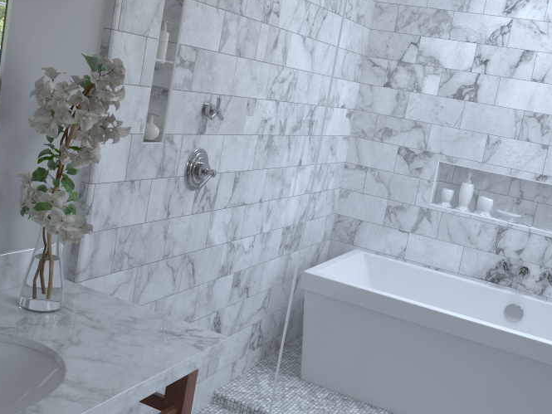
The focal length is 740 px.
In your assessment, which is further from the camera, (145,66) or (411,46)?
(411,46)

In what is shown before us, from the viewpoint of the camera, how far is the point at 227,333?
513cm

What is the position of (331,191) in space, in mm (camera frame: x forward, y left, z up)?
(6149, -462, 133)

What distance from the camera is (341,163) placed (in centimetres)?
628

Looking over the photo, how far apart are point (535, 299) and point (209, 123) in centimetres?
270

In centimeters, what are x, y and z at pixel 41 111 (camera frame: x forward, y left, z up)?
(184, 59, 24)

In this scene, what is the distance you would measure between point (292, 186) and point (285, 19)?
1391 millimetres

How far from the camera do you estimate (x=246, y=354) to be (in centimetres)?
526

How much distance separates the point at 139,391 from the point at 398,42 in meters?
5.43

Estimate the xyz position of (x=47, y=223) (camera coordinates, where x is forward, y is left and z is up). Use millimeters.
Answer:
(1842, 575, -42)

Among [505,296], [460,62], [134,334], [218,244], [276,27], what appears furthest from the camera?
[460,62]

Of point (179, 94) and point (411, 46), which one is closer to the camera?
point (179, 94)

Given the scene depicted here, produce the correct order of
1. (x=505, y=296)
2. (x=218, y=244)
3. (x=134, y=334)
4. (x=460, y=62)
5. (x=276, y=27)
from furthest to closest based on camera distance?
(x=460, y=62), (x=276, y=27), (x=505, y=296), (x=218, y=244), (x=134, y=334)

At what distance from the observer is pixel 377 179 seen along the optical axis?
617 cm

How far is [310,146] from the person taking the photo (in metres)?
5.94

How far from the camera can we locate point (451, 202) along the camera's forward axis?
5.99 m

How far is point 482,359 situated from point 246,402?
153cm

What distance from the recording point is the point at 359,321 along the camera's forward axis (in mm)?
5070

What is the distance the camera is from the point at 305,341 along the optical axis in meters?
5.20

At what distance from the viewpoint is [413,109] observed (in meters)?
6.29

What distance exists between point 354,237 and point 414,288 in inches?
26.4

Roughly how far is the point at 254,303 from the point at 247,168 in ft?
3.22

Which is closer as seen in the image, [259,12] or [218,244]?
[218,244]
